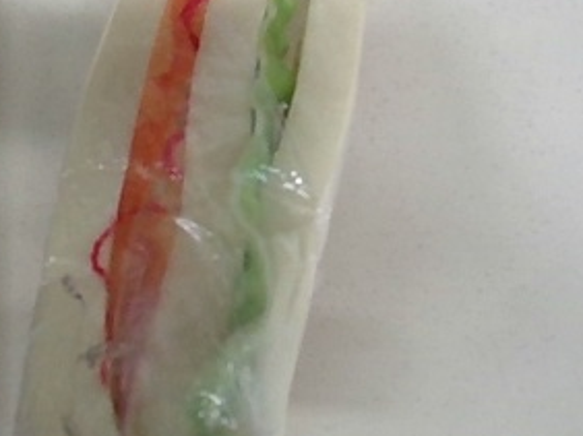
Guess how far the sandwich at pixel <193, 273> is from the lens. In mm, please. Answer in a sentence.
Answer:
The camera is separated from the sandwich at pixel <193, 273> by 127 millimetres.
